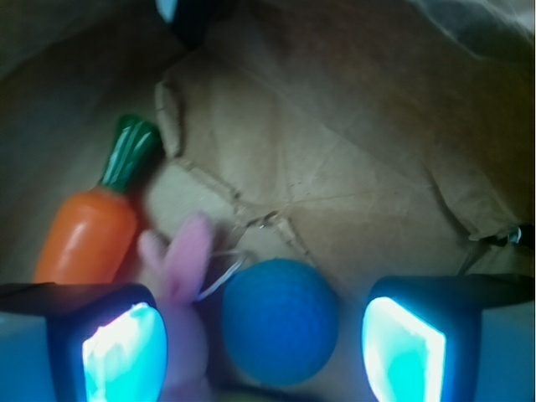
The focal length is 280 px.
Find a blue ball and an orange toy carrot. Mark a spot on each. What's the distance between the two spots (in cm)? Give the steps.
Blue ball: pixel (280, 305), depth ≈ 8.2 cm
Orange toy carrot: pixel (88, 242), depth ≈ 9.5 cm
Gap across the image ≈ 6.8 cm
Depth gap = 9.5 - 8.2 = 1.3 cm
Total distance = √(gap across the image² + depth gap²) = √(6.8² + 1.3²) = 6.9 cm
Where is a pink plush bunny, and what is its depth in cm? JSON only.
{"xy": [181, 263], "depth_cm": 9.5}
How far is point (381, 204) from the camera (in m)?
0.115
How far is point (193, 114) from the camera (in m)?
0.115
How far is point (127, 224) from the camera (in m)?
0.105
